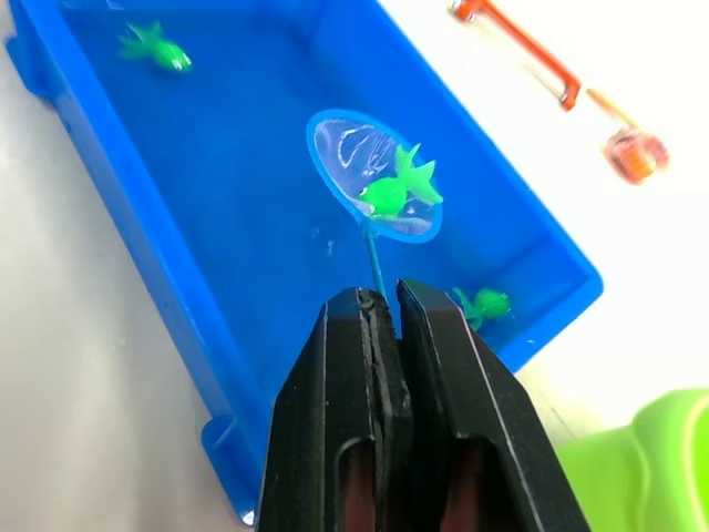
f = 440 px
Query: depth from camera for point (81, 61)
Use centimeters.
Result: 16.4 cm
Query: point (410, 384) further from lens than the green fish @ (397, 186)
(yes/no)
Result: No
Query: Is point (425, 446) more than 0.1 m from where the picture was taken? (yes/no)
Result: No
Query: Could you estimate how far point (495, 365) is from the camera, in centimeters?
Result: 6.5 cm
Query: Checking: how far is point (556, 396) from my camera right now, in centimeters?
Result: 26.2 cm
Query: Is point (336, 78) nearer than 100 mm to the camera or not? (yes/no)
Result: No
